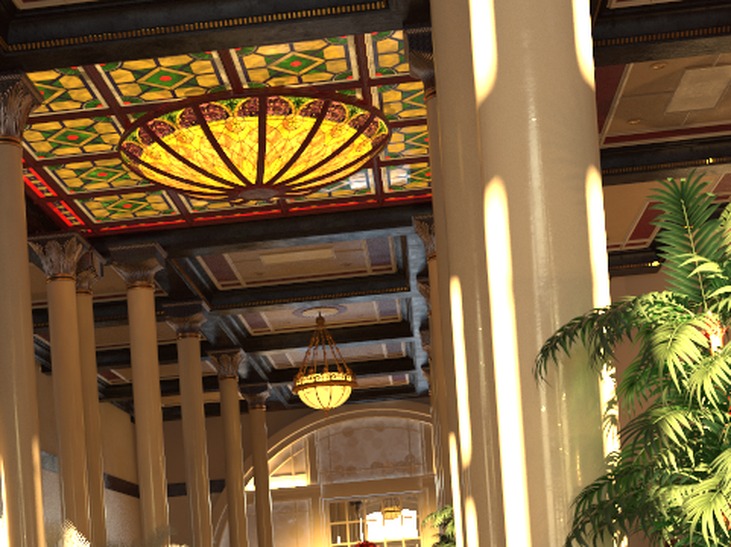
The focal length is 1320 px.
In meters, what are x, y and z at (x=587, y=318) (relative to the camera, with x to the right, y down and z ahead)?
(0.60, 0.12, 3.64)

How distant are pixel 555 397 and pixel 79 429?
13326 millimetres

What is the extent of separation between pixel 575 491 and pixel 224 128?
34.7ft

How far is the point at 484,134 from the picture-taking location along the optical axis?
4.08 metres

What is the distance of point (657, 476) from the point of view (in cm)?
359

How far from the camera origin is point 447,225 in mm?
8255

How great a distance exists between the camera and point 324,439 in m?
33.2

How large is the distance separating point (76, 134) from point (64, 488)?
4.40 m

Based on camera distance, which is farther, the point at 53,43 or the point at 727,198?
the point at 727,198

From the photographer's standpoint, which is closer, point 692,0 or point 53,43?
point 53,43

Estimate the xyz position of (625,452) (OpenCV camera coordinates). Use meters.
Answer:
(0.74, 0.50, 3.72)

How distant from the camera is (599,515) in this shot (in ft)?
11.2

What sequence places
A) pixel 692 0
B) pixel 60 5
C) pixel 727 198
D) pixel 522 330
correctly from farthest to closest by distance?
pixel 727 198, pixel 692 0, pixel 60 5, pixel 522 330

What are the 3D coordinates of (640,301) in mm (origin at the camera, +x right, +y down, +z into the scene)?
(706, 77, 3495)

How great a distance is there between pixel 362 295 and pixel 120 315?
155 inches

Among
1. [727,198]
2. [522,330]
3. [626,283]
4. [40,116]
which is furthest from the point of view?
[626,283]

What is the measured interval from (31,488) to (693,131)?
8989 mm

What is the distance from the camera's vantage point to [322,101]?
13924 millimetres

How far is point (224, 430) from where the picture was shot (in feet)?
80.8

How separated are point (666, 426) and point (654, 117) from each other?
42.5ft

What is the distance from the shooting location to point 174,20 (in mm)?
11711

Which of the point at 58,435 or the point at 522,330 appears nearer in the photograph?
the point at 522,330

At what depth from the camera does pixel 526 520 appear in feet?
12.3
